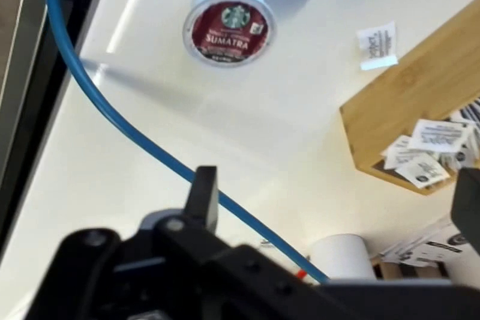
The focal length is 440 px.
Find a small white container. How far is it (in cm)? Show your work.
Location: (229, 28)
Opposite edges: (194, 3), (275, 25)
Apparent span = sqrt((275 - 194)^2 + (25 - 3)^2) = 84 px
Real span: about 4.0 cm
Distance from the camera = focal length * real span / apparent span = 440 * 4.0 / 84 = 21.0 cm
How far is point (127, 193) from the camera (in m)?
0.436
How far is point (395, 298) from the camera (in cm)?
9.2
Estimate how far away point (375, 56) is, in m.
0.317
